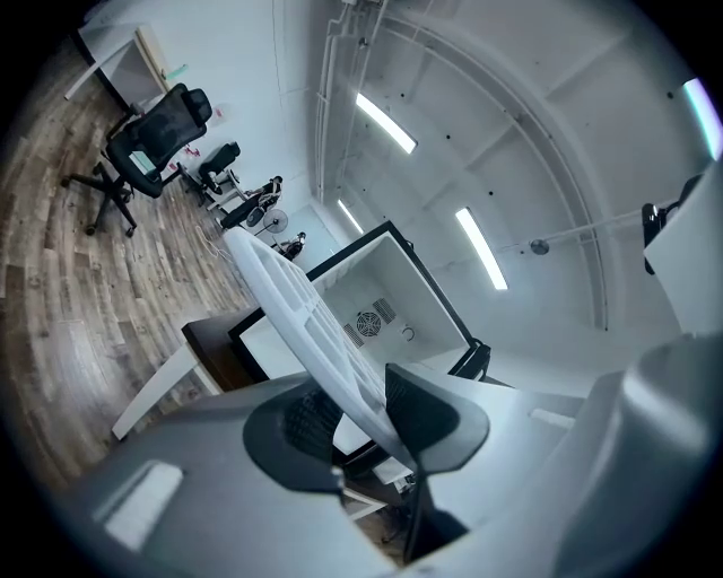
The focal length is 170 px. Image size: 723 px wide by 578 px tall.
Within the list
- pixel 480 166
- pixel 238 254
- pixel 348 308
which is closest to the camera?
pixel 238 254

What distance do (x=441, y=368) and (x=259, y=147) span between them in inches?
167.01

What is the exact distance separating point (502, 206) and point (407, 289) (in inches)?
90.70

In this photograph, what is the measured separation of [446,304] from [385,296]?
22.4 cm

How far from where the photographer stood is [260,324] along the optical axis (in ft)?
1.070

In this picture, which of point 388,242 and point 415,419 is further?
point 388,242

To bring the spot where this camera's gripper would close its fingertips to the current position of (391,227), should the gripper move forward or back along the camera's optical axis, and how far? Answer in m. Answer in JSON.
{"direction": "forward", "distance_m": 0.288}

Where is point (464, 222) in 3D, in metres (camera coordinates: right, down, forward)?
(1.238, -0.774, 1.853)

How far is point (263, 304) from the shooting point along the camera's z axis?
0.181 ft

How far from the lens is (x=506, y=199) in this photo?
1.611 meters

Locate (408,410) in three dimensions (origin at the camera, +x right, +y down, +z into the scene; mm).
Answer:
(23, 64, 75)

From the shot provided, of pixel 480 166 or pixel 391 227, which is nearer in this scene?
pixel 391 227

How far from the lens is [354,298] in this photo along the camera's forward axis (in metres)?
0.554

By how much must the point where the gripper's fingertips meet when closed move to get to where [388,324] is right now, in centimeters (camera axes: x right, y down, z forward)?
(7.3, 7.8, 45.4)

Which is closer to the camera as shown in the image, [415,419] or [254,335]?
[415,419]

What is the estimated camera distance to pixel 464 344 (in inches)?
15.42

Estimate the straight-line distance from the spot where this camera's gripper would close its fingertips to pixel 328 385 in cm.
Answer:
5.8

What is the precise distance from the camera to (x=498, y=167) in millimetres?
1457

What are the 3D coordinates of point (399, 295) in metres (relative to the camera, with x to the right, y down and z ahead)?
(0.112, 0.030, 0.533)

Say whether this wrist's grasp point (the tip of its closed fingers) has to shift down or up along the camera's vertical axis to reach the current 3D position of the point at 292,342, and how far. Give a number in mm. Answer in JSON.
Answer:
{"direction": "up", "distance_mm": 33}

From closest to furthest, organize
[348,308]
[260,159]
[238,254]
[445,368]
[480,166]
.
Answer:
[238,254], [445,368], [348,308], [480,166], [260,159]

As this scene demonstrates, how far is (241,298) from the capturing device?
202.4 centimetres

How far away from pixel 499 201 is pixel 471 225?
569 millimetres

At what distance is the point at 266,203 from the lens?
2.862 meters

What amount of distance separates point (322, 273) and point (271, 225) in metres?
5.403

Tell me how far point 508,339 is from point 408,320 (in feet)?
10.362

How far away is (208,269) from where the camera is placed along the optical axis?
162.6 centimetres
